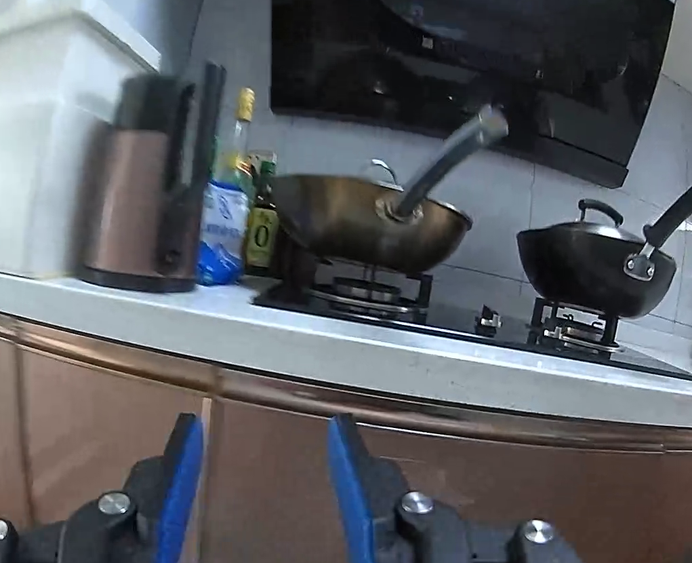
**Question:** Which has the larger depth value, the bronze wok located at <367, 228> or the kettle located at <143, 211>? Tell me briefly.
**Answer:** Looks like the bronze wok.

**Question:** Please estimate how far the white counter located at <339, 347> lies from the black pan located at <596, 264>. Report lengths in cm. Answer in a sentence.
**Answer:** I'd say 44.7 centimeters.

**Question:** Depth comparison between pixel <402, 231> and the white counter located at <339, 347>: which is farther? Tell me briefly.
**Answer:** Probably pixel <402, 231>.

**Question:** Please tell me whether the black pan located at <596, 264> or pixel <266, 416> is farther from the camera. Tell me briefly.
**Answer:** the black pan located at <596, 264>

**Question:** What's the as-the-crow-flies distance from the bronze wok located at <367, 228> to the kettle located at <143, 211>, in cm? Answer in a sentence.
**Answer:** It's about 28.9 centimeters.

